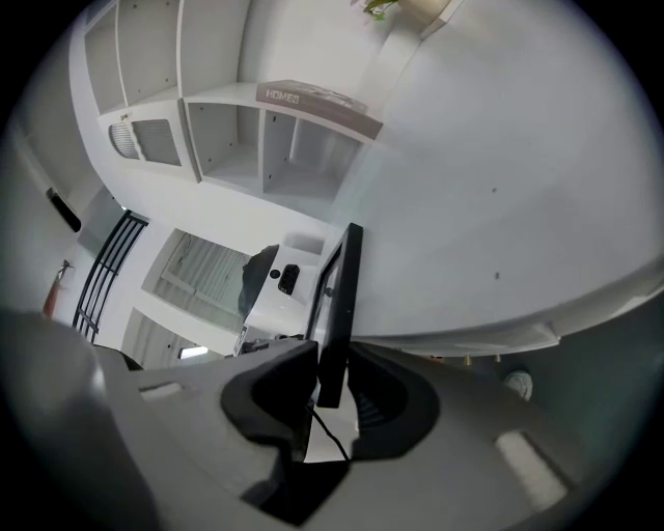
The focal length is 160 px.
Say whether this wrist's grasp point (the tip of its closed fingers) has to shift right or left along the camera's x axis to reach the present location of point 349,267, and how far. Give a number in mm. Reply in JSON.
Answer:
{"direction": "right", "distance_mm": 21}

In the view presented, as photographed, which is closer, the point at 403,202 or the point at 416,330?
the point at 416,330

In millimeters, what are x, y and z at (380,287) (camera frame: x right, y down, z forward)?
(30, 15, 95)

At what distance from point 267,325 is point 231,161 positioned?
2.405 ft

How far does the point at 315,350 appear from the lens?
0.099 metres

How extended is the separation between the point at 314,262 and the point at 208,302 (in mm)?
3063

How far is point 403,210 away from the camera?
0.360 ft

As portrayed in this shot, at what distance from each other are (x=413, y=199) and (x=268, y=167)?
1.536ft

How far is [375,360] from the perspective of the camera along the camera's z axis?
7.6cm

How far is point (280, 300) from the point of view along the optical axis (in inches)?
28.57

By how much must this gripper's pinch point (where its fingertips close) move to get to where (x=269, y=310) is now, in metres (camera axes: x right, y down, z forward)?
(-0.292, 0.171, 0.587)

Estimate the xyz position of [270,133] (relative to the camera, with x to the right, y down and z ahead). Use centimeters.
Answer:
(-15.9, -33.1, 31.7)

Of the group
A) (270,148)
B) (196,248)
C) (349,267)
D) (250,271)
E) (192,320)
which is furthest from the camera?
(196,248)

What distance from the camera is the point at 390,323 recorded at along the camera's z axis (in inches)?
3.64

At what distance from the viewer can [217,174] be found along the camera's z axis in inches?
16.98

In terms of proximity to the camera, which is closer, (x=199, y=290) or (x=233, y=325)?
(x=199, y=290)

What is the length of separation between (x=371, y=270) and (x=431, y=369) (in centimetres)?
7.8

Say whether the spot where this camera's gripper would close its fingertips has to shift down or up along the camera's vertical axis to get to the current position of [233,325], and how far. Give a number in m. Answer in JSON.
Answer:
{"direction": "down", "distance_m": 1.640}

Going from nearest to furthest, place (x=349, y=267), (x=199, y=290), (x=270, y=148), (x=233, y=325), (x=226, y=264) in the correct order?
(x=349, y=267)
(x=270, y=148)
(x=199, y=290)
(x=226, y=264)
(x=233, y=325)

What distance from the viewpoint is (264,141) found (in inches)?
12.22

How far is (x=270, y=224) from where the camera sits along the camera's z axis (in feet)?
3.293

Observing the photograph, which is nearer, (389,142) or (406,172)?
(406,172)

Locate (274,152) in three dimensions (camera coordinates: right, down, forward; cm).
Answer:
(-17.4, -33.1, 39.8)

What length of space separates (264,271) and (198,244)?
235.4 centimetres

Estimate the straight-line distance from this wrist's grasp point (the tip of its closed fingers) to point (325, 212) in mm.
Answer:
475

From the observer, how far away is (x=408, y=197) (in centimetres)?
10.9

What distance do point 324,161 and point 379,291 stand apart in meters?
0.637
